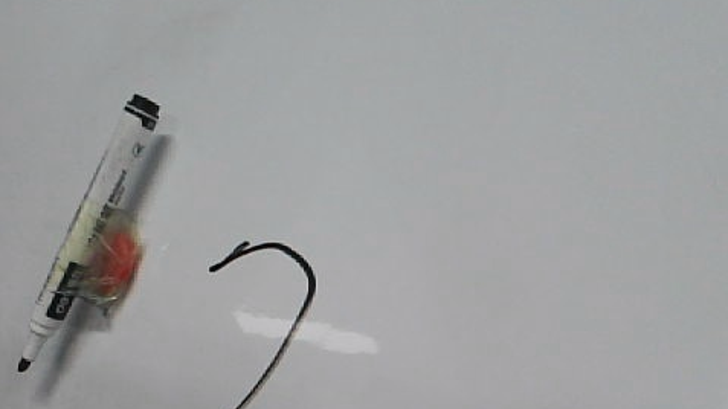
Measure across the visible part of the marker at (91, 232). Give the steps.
Actual size ≈ 13.7 cm
Endpoints: (30, 364), (152, 103)
Apparent size = √((152 − 30)² + (364 − 103)²) = 288 px
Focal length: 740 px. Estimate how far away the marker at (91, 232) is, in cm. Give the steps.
Distance = focal length × actual size / apparent size = 740 × 13.7 / 288 = 35.2 cm
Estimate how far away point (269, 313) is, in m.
0.305
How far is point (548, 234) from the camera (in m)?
0.247
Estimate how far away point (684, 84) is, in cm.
23.0
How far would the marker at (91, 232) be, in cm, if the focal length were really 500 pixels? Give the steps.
Distance = focal length × actual size / apparent size = 500 × 13.7 / 288 = 23.8 cm
